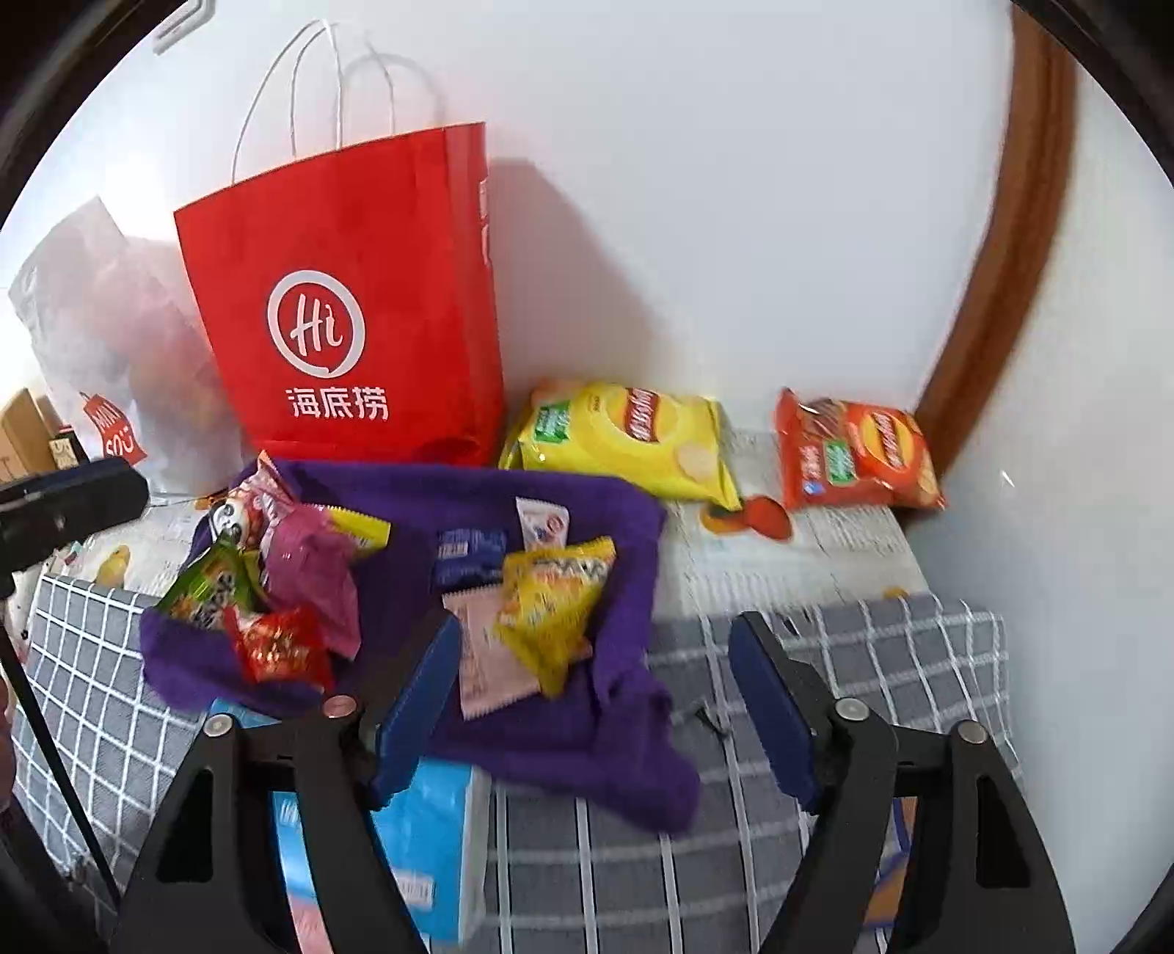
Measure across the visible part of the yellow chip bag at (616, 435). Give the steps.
Real size ~ 15.6 cm
Edges: (528, 419), (719, 454)
Size in pixels = sqrt((719 - 528)**2 + (454 - 419)**2) = 194 px
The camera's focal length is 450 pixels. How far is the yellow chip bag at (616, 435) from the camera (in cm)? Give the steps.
Distance from the camera = focal length * real size / size in pixels = 450 * 15.6 / 194 = 36.2 cm
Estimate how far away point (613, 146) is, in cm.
26.0
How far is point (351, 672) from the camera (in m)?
0.233
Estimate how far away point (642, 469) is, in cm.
34.3
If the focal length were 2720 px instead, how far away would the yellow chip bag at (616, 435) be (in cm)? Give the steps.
Distance from the camera = focal length * real size / size in pixels = 2720 * 15.6 / 194 = 218.7 cm
